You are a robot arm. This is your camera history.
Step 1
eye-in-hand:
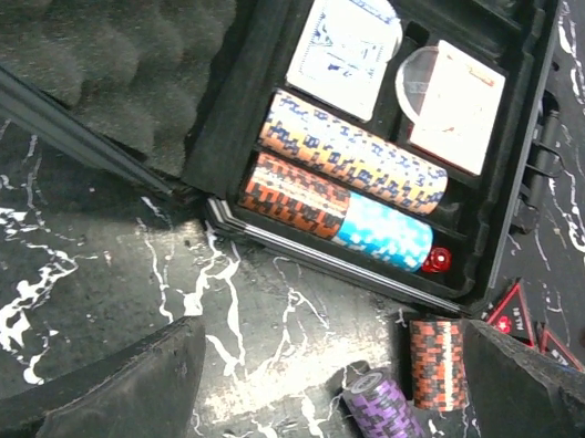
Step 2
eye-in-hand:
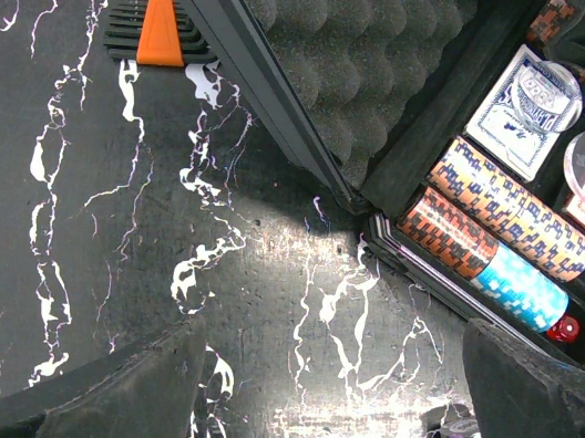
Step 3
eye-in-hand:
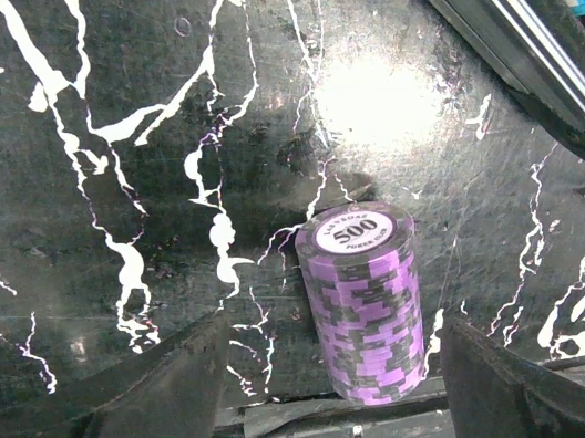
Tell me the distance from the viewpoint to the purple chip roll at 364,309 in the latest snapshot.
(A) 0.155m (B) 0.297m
(A)

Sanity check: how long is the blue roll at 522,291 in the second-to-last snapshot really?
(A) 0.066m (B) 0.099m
(A)

